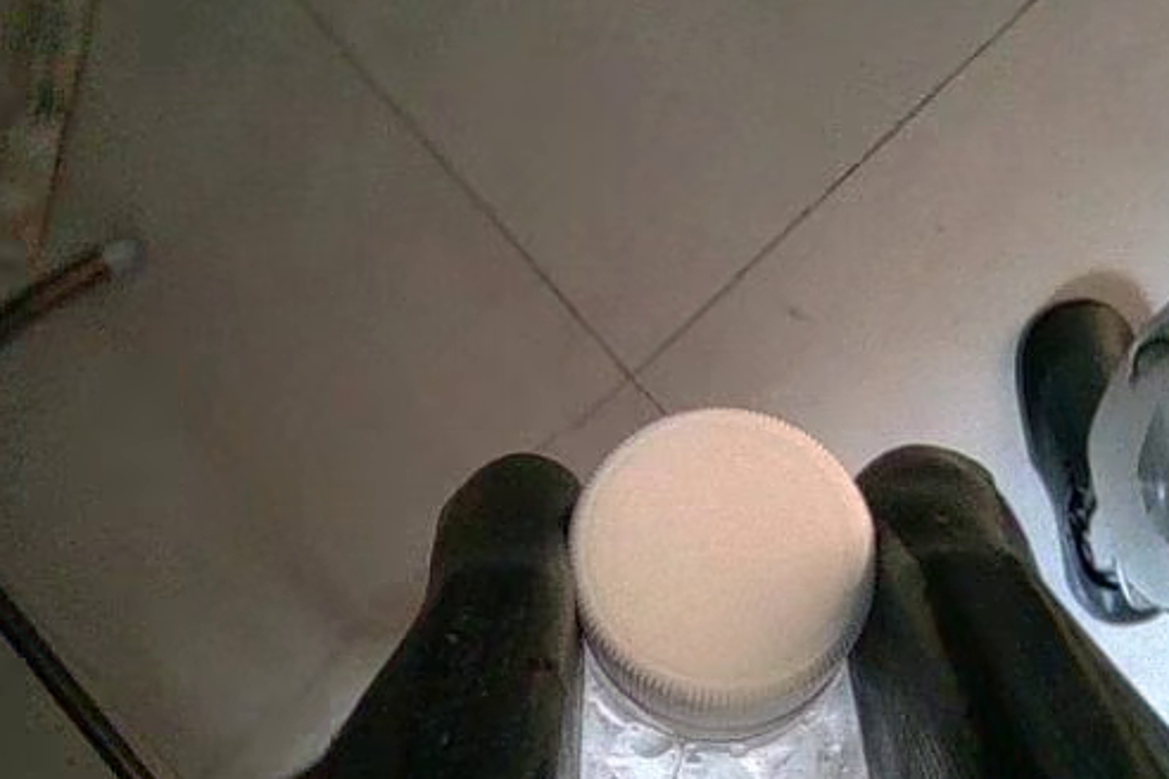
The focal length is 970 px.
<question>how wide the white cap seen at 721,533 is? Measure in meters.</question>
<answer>0.027 meters</answer>
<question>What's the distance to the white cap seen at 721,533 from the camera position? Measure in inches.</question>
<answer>3.4 inches</answer>
